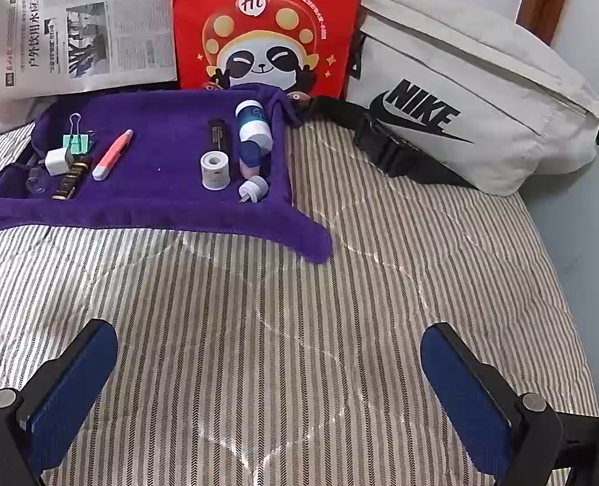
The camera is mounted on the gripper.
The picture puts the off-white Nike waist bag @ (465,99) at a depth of 35.0 cm.
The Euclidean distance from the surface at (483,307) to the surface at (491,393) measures 27.7 cm.
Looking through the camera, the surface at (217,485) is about 20.6 cm away.
